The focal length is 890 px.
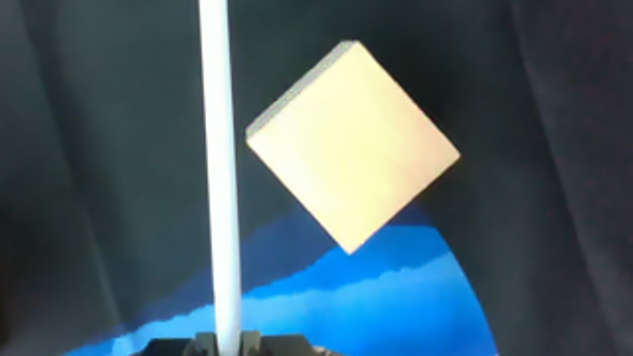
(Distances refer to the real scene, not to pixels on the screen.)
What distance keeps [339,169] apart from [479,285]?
4.29 inches

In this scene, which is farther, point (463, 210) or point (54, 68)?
point (463, 210)

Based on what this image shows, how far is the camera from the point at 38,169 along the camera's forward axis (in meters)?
0.39

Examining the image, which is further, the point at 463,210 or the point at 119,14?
the point at 463,210

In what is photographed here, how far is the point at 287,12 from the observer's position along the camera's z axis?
1.293 feet

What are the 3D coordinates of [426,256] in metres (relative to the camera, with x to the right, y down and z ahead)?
(0.049, 0.035, 0.415)

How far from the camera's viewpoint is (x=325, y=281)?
412 mm

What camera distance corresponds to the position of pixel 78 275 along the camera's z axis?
40.0 cm

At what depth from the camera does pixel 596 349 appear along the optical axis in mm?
427

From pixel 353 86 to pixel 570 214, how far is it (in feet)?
0.44

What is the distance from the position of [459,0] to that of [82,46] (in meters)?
0.17

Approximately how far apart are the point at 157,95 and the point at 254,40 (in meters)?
0.05

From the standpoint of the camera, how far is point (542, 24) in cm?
40.5

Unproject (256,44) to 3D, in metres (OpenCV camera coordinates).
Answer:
(-0.027, -0.059, 0.395)

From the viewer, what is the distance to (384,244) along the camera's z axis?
41.2 cm

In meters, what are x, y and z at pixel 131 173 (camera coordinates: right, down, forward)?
(-0.083, -0.002, 0.397)

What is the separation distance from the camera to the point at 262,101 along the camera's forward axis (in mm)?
398

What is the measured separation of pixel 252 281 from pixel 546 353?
138mm

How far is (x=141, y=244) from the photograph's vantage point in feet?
1.32

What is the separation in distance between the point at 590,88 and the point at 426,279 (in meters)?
0.11
